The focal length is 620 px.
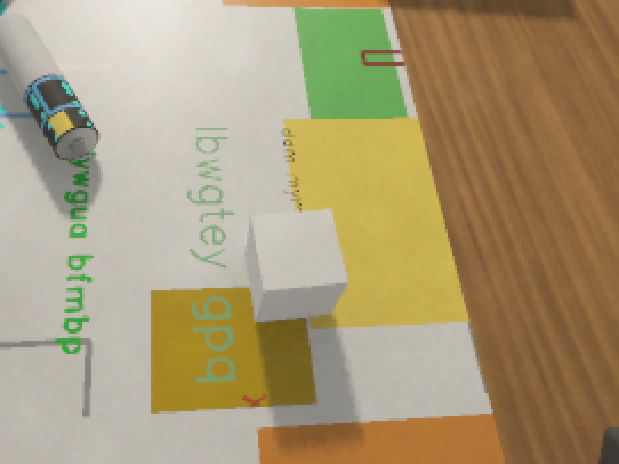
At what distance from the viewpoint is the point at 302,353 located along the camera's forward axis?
0.212 m

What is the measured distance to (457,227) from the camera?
9.87 inches

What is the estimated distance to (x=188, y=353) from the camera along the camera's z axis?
205 mm

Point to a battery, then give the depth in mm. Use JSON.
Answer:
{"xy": [42, 88], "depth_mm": 226}

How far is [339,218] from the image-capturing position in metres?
0.242

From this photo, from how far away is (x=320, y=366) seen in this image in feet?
0.692

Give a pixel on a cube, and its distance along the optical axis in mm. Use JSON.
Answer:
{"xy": [293, 266], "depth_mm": 197}

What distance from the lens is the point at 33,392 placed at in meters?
0.189

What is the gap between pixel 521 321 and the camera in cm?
23.5

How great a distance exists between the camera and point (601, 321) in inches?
9.47
